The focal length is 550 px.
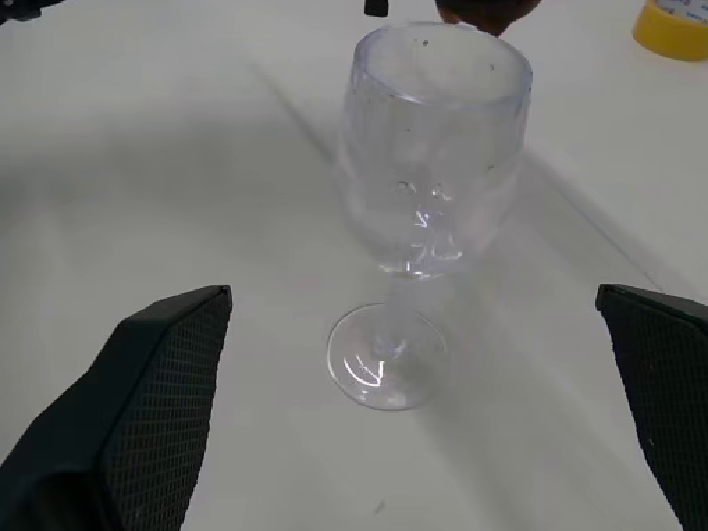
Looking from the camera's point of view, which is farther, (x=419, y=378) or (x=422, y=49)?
(x=419, y=378)

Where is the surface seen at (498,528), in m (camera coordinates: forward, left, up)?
(0.246, -0.065, -0.118)

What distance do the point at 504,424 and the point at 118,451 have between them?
9.79 inches

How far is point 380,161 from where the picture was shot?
7.24 inches

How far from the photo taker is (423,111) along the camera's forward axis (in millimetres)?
169

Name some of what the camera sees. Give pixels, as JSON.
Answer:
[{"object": "glass", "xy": [427, 195]}]

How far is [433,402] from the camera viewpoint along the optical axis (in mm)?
285

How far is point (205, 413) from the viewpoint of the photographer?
0.089 meters

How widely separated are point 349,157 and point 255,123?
0.261 meters

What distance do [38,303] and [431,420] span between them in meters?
0.228

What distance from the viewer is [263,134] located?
42.4 cm

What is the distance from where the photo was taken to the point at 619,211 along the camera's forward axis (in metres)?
0.391

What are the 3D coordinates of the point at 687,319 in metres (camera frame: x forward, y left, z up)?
(0.077, -0.048, -0.008)

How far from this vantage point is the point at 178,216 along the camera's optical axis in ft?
1.178

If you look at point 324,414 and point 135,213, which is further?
point 135,213

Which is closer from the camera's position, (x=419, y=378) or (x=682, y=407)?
(x=682, y=407)

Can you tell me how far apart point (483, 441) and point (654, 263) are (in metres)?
0.184

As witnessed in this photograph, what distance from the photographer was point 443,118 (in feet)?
0.557
